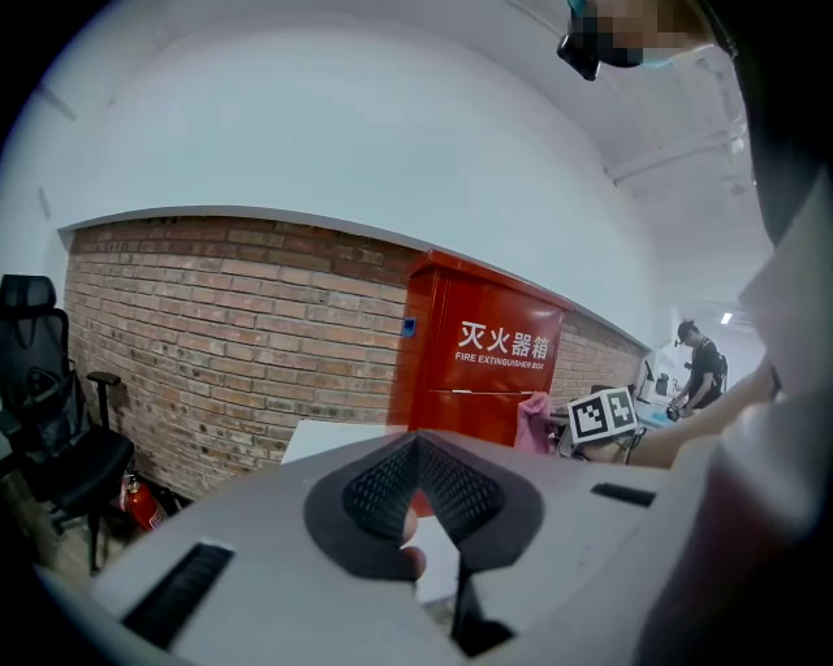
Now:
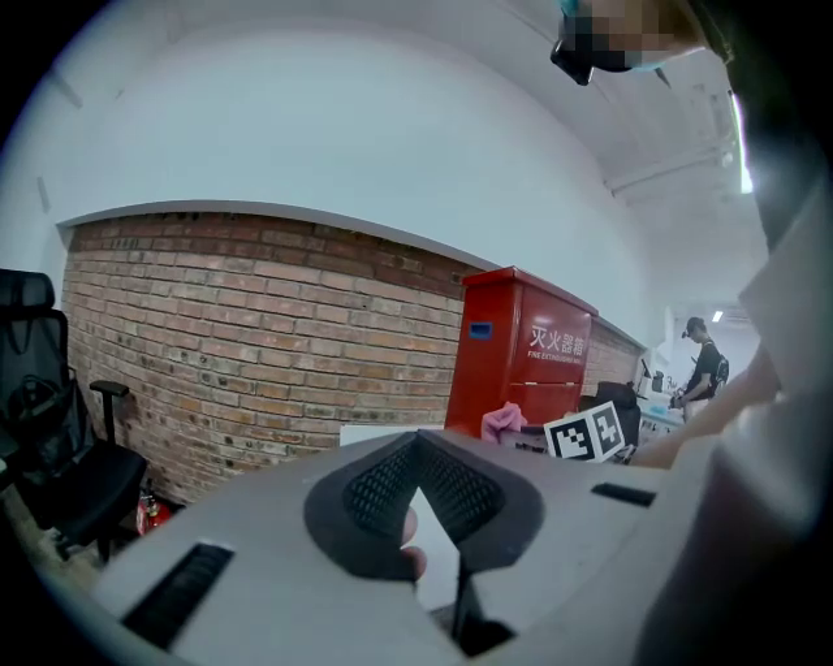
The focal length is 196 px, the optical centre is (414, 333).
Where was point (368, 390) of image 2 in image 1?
[326, 386]
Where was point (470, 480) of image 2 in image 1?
on the gripper
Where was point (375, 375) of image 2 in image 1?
[333, 371]
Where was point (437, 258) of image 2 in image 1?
[401, 249]
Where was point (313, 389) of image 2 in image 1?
[273, 383]
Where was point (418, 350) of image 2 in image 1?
[378, 346]
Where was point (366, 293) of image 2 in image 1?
[323, 287]
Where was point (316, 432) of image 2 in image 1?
[278, 425]
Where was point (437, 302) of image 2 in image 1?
[399, 296]
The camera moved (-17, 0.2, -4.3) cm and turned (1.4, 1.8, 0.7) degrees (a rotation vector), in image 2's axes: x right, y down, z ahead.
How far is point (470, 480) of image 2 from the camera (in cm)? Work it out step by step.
Same point in image 1: it moves with the camera, so can't triangulate
Estimated depth ~ 6.6 cm
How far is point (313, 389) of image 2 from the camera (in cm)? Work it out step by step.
Same point in image 1: (273, 383)
Lens distortion: too large to triangulate
Estimated depth ~ 63.2 cm
